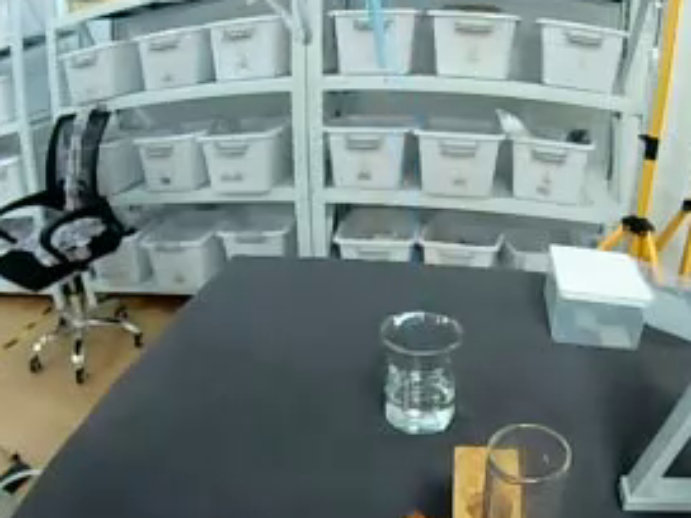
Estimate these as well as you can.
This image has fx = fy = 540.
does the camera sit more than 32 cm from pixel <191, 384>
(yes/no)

yes

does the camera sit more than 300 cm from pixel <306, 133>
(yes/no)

no

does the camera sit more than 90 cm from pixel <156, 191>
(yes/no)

yes

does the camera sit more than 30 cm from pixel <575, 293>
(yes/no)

yes

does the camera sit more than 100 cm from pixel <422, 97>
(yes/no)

yes

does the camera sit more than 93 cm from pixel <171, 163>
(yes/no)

yes

